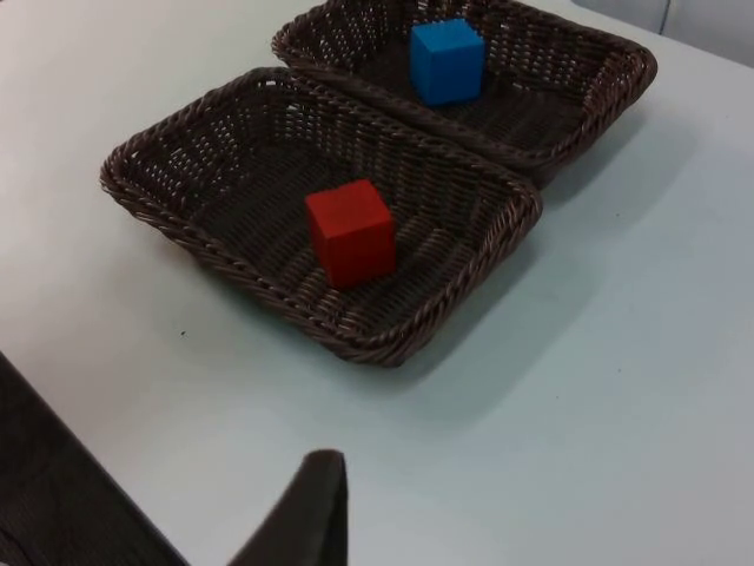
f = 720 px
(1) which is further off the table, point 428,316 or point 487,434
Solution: Point 428,316
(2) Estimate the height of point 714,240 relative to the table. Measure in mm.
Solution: 0 mm
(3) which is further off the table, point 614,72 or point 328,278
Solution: Point 614,72
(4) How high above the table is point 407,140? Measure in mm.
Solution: 59 mm
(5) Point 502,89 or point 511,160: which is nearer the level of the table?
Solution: Point 502,89
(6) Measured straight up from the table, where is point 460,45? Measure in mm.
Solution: 71 mm
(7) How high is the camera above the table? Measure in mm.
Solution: 384 mm
